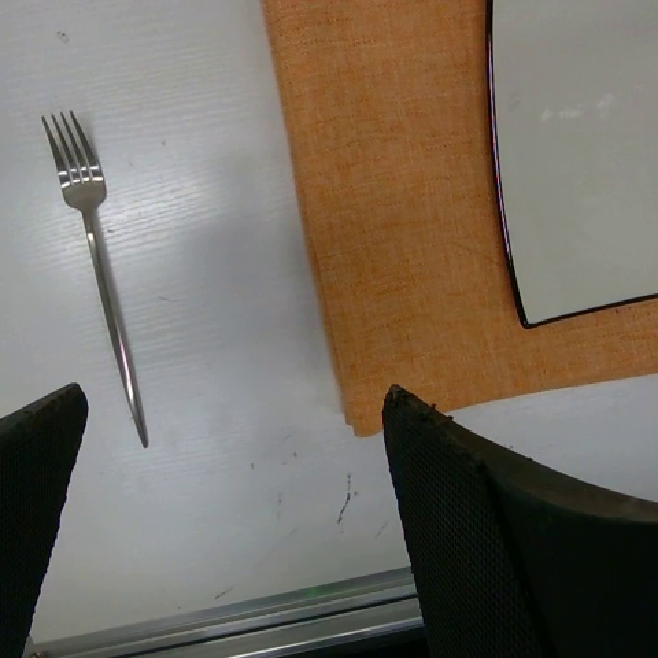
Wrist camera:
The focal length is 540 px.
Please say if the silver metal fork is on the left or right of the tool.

Left

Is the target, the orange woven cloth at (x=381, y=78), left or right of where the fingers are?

Right

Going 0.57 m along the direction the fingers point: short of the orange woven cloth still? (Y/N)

N

